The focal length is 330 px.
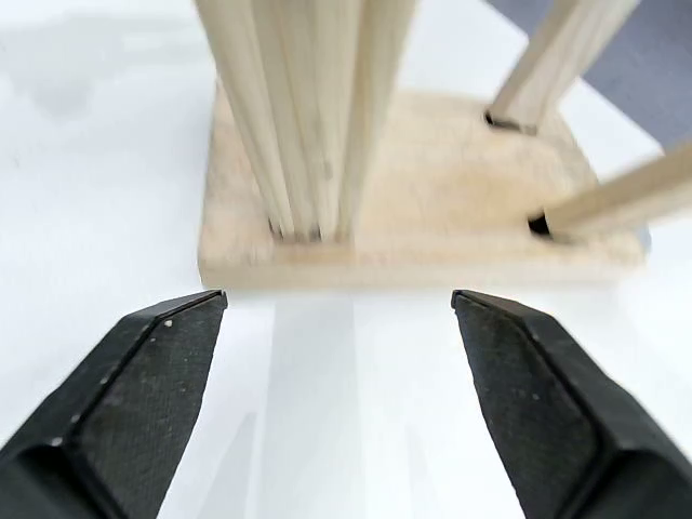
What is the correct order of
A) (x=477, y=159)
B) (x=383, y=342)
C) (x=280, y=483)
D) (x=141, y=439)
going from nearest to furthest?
(x=141, y=439) < (x=280, y=483) < (x=383, y=342) < (x=477, y=159)

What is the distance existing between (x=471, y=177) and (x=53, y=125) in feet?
0.81

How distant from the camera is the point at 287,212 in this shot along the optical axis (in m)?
0.14

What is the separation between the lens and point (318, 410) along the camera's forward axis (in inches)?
5.66

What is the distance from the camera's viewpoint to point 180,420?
0.07m

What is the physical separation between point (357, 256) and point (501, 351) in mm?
95

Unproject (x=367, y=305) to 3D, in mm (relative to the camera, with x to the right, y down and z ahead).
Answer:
(13, 13, 168)

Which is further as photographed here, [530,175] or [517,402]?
[530,175]

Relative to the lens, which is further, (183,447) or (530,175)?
(530,175)

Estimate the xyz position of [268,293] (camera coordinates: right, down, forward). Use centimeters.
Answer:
(-3.6, 0.6, 16.2)

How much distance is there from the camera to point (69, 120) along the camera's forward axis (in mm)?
189

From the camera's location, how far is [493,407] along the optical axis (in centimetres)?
7.6

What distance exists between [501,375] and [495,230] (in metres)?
0.13

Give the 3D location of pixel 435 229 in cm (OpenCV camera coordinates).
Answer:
(5.1, -2.8, 17.8)

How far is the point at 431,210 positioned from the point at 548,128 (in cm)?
14.5

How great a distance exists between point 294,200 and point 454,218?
0.10 m

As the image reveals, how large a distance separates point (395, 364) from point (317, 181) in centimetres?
9.4

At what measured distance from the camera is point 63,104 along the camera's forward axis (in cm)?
19.4

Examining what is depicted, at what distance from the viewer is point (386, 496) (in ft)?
0.43

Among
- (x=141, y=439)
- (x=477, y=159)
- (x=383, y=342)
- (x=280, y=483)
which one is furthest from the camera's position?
(x=477, y=159)

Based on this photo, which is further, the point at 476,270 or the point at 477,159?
the point at 477,159

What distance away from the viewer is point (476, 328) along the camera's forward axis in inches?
3.42

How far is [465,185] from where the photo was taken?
0.20 m
